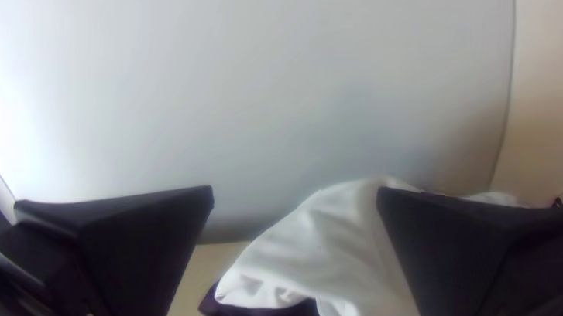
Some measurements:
(1) What's the depth to point (522,163), in m?
Solution: 0.455 metres
(2) Give me the difference in range between point (228,200) and point (348,127), the first being farther. I need it in m.
Solution: 0.114 metres
(3) Of point (172,147) and point (325,89), which is a longer way from the camera?
Solution: point (172,147)
(4) What's the camera's distance to point (97,81), in m?
Solution: 0.423 metres
(5) Measure the straight-line distance from point (348,127) to point (325,89). I need it in m.
Solution: 0.090 metres
(6) Guess how far point (515,103) is from the lens. I need it in m.
Solution: 0.427 metres
(7) Checking: how far is point (97,81) from point (172,147), in m?
Solution: 0.211 metres
